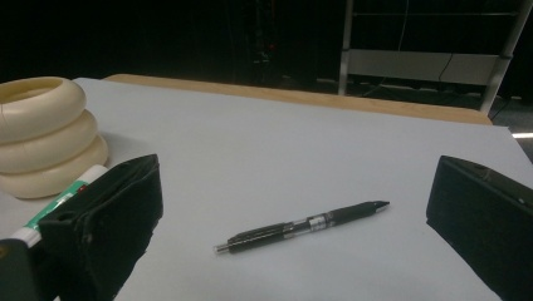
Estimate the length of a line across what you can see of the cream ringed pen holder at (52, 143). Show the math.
Physical size ≈ 12.4 cm
Edge pixels: (54, 77), (54, 193)
Size in the image = 193 - 77 = 116 px
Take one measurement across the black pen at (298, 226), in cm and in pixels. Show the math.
Physical size ≈ 14.8 cm
Edge pixels: (214, 249), (389, 202)
Size in the image = √((389 - 214)² + (249 - 202)²) = 181 px
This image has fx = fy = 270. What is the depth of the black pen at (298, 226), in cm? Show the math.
Distance from the camera = focal length × physical size / size in the image = 270 × 14.8 / 181 = 22.1 cm
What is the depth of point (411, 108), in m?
0.433
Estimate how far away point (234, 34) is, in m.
1.509
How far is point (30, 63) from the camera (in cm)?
118.5
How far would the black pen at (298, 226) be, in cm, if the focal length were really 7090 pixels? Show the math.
Distance from the camera = focal length × physical size / size in the image = 7090 × 14.8 / 181 = 579.7 cm
